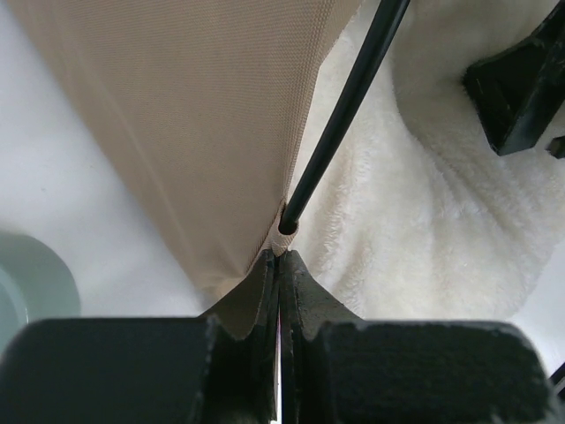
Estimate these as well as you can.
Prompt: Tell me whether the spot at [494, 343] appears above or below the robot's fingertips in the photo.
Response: Below.

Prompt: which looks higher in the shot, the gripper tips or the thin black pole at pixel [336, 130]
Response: The thin black pole at pixel [336, 130].

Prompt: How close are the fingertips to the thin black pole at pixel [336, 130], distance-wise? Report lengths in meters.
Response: 0.062 m.

